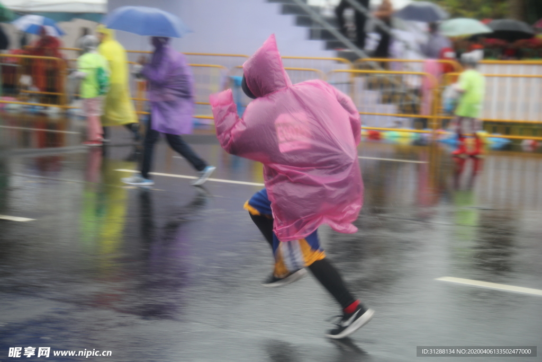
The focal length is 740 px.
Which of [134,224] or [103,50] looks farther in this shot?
[103,50]

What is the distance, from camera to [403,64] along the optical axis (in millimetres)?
16000

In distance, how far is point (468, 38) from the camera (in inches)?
755

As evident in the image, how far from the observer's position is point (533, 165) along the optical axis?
1200 cm

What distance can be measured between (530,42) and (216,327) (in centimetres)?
1614

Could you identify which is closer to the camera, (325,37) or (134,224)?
(134,224)

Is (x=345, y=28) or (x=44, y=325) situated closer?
(x=44, y=325)

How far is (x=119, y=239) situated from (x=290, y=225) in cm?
241

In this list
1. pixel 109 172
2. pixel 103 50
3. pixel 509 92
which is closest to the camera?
pixel 109 172

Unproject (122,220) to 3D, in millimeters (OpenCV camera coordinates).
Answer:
(-1332, 351, 6680)

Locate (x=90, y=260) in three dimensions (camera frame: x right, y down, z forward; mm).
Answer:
(-1266, 558, 5230)

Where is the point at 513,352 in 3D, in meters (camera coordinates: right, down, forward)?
(1.21, 0.86, 3.72)

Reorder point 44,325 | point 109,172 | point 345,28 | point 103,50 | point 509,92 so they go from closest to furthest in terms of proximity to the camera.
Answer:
point 44,325 → point 109,172 → point 103,50 → point 509,92 → point 345,28

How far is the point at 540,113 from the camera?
15.0 metres

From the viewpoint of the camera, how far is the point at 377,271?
204 inches

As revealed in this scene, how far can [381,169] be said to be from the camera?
1066 cm

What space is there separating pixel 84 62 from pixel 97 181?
3474mm

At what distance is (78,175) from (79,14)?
1327 centimetres

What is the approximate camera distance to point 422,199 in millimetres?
8336

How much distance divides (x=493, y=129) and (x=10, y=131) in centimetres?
969

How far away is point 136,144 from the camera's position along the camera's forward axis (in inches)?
469

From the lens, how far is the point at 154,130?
27.6 ft

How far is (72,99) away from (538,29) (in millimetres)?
12908
